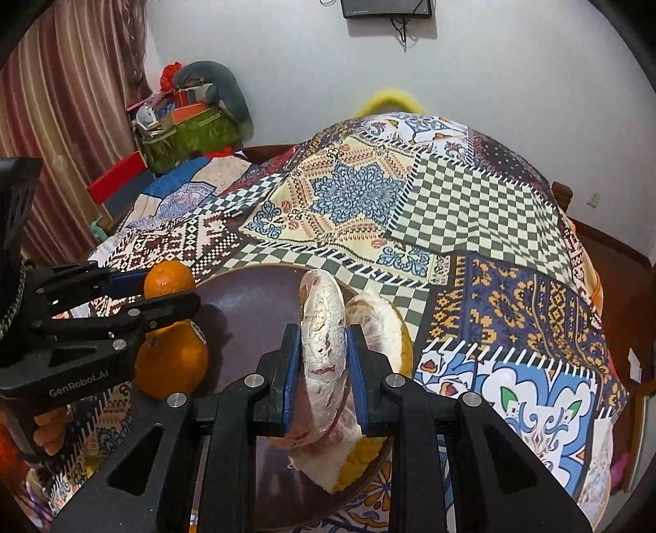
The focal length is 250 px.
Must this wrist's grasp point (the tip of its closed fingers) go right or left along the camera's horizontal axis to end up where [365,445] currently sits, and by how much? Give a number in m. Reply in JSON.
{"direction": "right", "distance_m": 0.022}

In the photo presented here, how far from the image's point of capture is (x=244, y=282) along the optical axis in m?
0.201

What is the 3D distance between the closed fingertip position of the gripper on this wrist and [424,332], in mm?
88

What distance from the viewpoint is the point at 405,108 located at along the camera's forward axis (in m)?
0.994

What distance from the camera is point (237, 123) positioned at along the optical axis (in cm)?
138.6

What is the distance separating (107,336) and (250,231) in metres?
0.226

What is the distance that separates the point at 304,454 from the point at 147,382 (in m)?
0.109

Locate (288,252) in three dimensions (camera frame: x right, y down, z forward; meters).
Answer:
(-0.032, -0.020, 0.257)

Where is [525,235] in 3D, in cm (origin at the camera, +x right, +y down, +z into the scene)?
(26.5, -4.8, 24.7)

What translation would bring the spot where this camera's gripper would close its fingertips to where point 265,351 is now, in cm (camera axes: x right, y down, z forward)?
(-4.0, 2.0, 4.3)

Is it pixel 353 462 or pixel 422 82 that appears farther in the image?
pixel 422 82

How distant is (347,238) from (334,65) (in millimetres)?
1212

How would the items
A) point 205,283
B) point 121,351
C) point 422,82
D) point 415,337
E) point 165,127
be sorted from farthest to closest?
point 165,127 → point 422,82 → point 205,283 → point 415,337 → point 121,351

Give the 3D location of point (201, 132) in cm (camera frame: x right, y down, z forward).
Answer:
(-69.0, -80.8, 118.8)

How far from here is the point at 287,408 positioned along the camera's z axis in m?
0.068

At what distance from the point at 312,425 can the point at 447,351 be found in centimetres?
10.6

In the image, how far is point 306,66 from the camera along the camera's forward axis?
0.998 m

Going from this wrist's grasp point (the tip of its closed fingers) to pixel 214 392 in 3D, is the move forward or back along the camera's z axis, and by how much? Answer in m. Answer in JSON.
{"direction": "forward", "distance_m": 0.026}

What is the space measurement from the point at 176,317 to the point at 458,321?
193mm

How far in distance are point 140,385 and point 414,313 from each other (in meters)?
0.212

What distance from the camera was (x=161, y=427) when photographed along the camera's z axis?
50 mm

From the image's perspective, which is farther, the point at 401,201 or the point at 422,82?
the point at 422,82

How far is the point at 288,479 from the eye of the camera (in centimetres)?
11.1

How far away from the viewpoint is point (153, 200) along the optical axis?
29.48 inches

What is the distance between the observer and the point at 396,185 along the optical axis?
32.7cm

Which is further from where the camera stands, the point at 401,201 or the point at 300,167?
the point at 300,167

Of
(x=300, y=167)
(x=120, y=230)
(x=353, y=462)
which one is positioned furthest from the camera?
(x=120, y=230)
